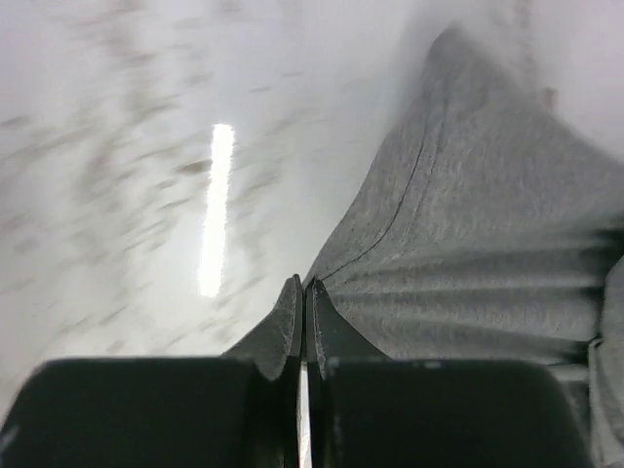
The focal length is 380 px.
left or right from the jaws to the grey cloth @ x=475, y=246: right
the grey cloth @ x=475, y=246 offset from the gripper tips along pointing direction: 3.2 inches
